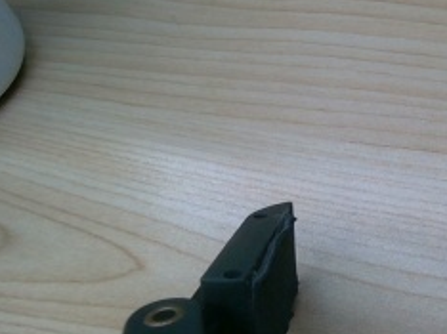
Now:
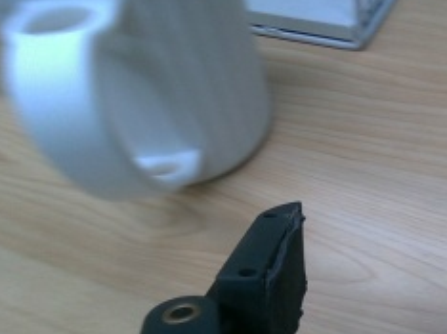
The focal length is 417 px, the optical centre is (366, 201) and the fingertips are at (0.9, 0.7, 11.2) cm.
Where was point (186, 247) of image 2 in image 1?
out of view
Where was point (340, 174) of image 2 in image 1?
[119, 127]
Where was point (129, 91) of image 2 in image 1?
out of view
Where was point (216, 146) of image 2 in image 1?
out of view
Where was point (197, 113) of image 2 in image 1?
out of view
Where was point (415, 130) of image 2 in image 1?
[232, 61]
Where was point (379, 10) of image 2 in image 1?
out of view
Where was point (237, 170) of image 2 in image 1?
out of view
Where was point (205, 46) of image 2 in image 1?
out of view
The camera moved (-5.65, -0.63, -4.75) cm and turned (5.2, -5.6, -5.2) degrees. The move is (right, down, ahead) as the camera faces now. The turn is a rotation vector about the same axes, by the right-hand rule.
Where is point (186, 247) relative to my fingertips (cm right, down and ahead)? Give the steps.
In image 1: out of view, so can't triangulate
Depth by eye ≈ 17.7 cm
Right of the camera = (x - centre x) × depth / focal length = (186 - 366) × 17.7 / 417 = -7.6 cm
Down from the camera = (y - centre y) × depth / focal length = (247 - 201) × 17.7 / 417 = 2.0 cm
Offset = (right, down, depth) - fingertips = (-7.6, 2.0, 17.7) - (0.9, 0.7, 11.2) = (-8.5, 1.3, 6.5) cm
Between the fingers? no
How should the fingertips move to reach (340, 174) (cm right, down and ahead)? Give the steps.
In image 1: (119, 127)
Lens distortion: small
With the camera's turn undone = (119, 127) rotated by (-5.2, 5.6, 5.2) degrees = (179, 149)
Parallax in x = 179 - 340 = -161 px
Pixels from centre = 179 - 366 = -187 px
Depth = (focal length × move right - pixels from centre × move ahead) / parallax = (417 × (-5.65) - (-187) × (-4.75)) / (-161) = (-2356.05 - 888.25) / (-161) = -3244.3 / (-161) = 20.2 cm
Right of the camera = (x - centre x) × depth / focal length = (340 - 366) × 20.2 / 417 = -1.3 cm
Down from the camera = (y - centre y) × depth / focal length = (174 - 201) × 20.2 / 417 = -1.3 cm
Offset = (right, down, depth) - fingertips = (-1.3, -1.3, 20.2) - (0.9, 0.7, 11.2) = (-2.2, -2.0, 9.0) cm
Between the fingers? no
